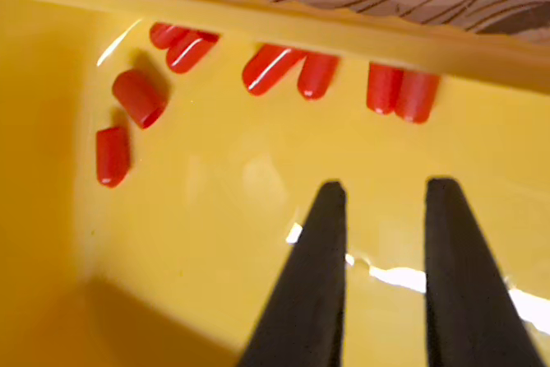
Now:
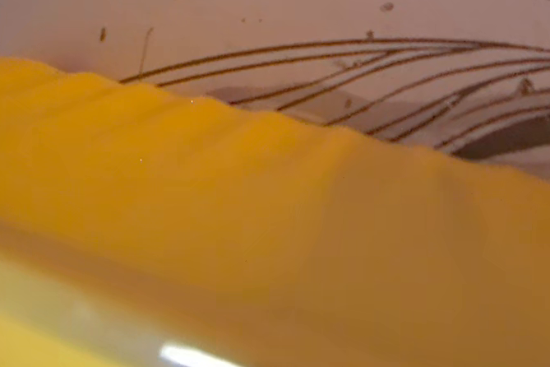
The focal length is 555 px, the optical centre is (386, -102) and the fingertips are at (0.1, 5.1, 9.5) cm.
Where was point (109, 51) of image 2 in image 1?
out of view
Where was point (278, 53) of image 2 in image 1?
out of view
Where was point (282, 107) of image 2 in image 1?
[355, 11]
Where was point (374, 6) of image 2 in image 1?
out of view
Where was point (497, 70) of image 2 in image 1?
out of view
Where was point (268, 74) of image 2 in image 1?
out of view
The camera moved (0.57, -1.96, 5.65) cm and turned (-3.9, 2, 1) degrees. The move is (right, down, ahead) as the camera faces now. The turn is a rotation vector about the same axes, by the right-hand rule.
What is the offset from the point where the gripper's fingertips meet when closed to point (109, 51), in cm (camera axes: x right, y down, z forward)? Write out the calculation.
Match in image 1: out of view, so can't triangulate
Estimated depth ~ 13.4 cm
Right of the camera ~ -6.7 cm
Down from the camera ~ 3.5 cm
From the fingertips = (right, down, depth) - fingertips = (-6.7, 3.5, 13.4) - (0.1, 5.1, 9.5) = (-6.8, -1.6, 3.9) cm
Between the fingers? no
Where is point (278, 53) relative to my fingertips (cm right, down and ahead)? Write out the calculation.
Match in image 1: out of view, so can't triangulate
Estimated depth ~ 11.9 cm
Right of the camera ~ -2.3 cm
Down from the camera ~ 3.1 cm
From the fingertips = (right, down, depth) - fingertips = (-2.3, 3.1, 11.9) - (0.1, 5.1, 9.5) = (-2.4, -2.0, 2.4) cm
Between the fingers? no
